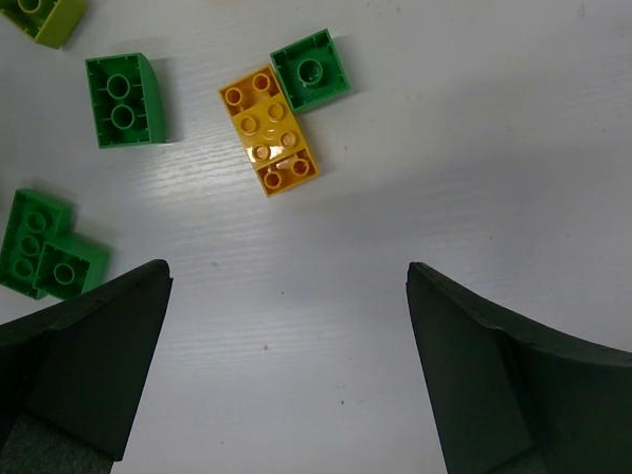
After giving the photo a quarter turn to the right, is the gripper below or above the green brick near (122,80)?
Below.
Which way, right or left, should the view swing so the shot moves off the orange lego near (264,120) and onto the green brick near (122,80)?
Left.
